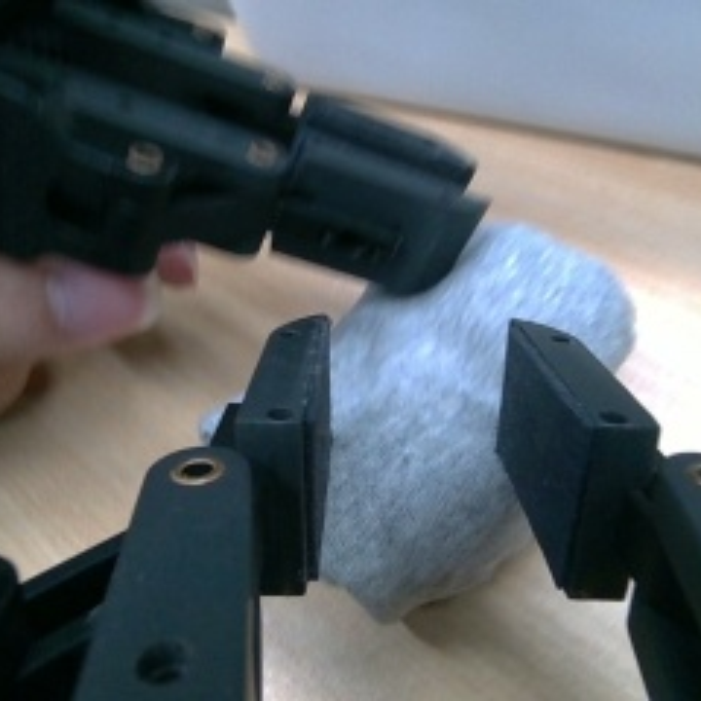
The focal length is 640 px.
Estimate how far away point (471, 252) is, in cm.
11.9
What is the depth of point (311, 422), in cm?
7.5
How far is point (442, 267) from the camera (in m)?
0.121
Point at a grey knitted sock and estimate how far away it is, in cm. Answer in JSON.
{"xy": [427, 527], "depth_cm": 9.6}
